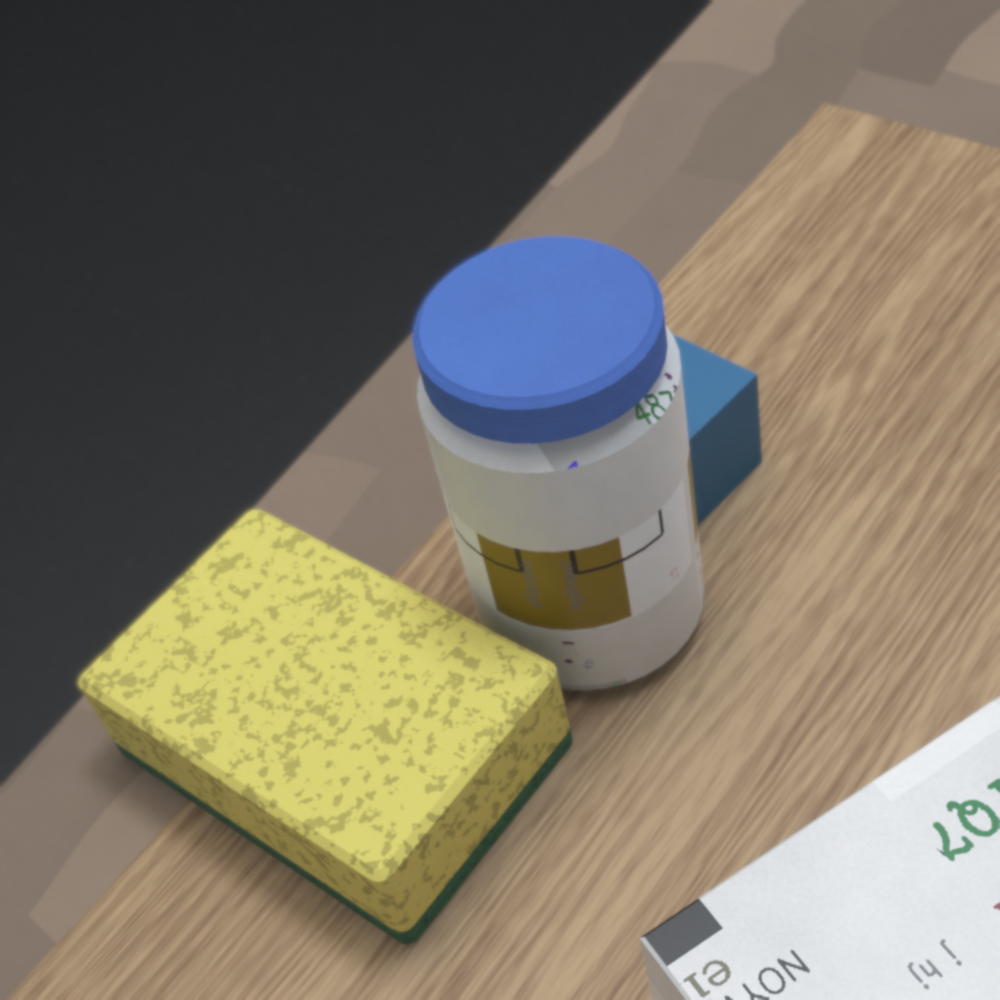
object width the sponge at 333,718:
77 millimetres.
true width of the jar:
62 millimetres.
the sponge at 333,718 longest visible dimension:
114 millimetres.
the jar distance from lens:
352 millimetres.
